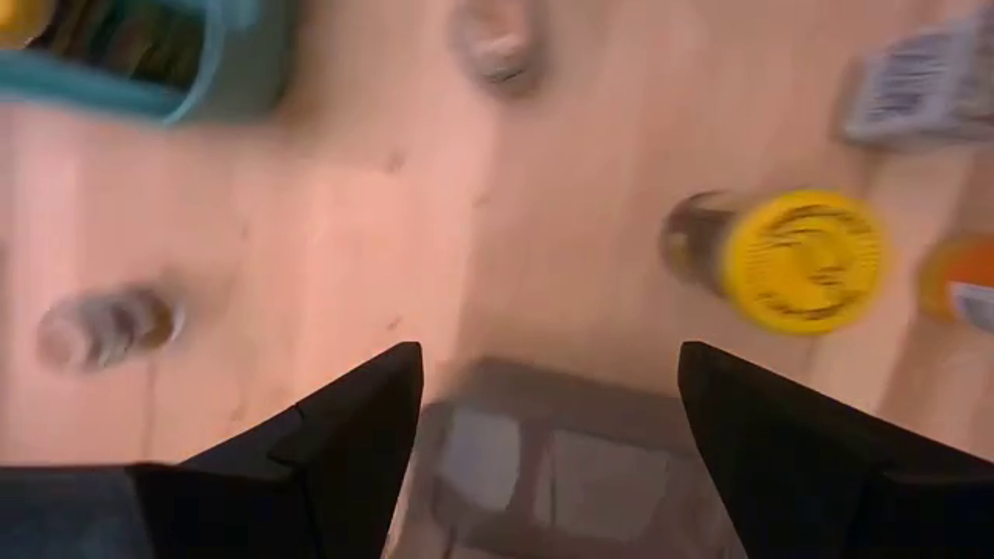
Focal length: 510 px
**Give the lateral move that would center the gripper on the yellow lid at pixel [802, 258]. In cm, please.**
8.6cm right

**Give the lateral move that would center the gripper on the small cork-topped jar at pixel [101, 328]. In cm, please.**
21.3cm left

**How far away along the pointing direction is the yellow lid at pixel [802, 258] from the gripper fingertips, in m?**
0.057m

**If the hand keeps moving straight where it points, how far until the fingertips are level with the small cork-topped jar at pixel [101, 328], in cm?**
13.2cm

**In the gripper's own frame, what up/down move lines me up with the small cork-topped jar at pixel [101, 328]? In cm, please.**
5.2cm down

